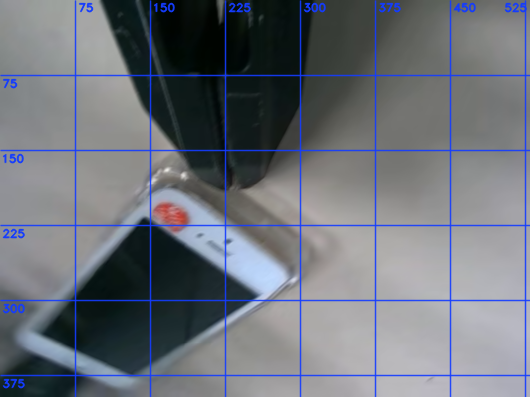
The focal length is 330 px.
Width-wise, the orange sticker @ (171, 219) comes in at 1.2 cm.
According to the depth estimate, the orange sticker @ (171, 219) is 10.9 cm from the camera.
